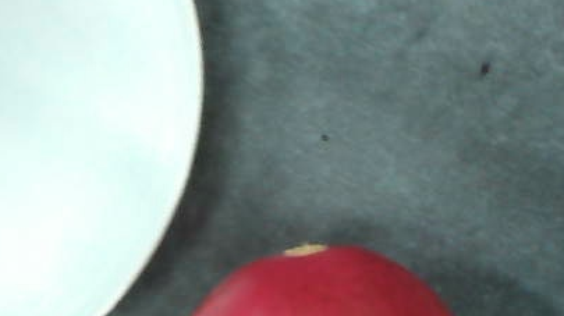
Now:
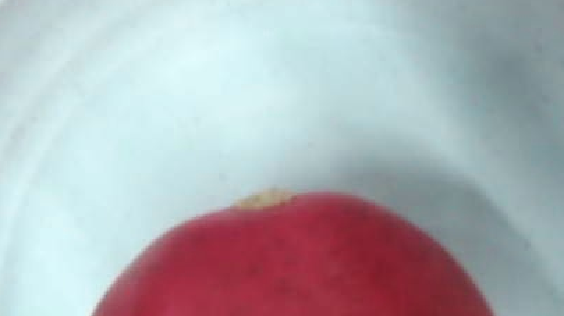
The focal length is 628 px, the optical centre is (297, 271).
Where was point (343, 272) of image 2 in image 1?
moved
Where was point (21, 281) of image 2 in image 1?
out of view
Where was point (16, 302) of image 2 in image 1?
out of view
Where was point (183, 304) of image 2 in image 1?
moved
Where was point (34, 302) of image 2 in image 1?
out of view
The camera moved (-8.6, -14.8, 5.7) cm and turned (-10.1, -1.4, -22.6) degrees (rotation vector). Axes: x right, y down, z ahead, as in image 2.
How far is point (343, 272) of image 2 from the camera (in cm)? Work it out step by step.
Same point in image 1: it moved, so can't triangulate
Estimated depth ≈ 9.0 cm
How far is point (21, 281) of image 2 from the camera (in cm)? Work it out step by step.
Same point in image 1: out of view, so can't triangulate
Estimated depth ≈ 16.1 cm
